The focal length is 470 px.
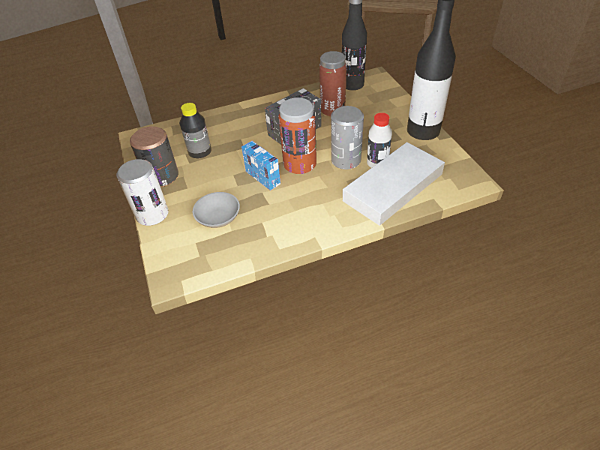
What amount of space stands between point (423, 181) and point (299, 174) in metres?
0.259

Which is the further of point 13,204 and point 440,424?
point 13,204

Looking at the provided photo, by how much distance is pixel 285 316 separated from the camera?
1.719 m

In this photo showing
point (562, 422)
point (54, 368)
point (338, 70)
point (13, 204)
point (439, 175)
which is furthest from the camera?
point (13, 204)

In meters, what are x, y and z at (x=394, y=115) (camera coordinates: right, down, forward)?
(0.229, -0.264, 1.146)

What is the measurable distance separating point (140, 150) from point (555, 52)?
2380mm

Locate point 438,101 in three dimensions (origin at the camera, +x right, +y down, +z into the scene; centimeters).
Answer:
(29.3, -26.1, 100.4)

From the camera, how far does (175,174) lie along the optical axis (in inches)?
40.19

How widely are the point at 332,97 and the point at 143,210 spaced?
505 mm

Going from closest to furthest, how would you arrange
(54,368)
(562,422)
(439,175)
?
(439,175) → (562,422) → (54,368)

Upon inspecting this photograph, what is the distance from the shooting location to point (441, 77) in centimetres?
96.1

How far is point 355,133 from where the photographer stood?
37.57 inches

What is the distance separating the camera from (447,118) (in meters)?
2.460

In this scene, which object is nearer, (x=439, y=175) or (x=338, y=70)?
(x=439, y=175)

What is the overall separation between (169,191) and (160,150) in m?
0.096

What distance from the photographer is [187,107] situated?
100.4 cm

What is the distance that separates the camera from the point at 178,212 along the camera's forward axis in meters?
0.963

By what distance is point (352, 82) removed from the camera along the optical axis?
121.1cm

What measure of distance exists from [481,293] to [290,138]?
1132 millimetres

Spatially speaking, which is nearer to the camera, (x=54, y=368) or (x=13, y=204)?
(x=54, y=368)

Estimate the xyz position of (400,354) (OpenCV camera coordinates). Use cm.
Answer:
(34.0, 43.6, 159.7)

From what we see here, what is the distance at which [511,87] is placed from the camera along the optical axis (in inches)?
103.05

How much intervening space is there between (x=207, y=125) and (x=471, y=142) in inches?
62.26
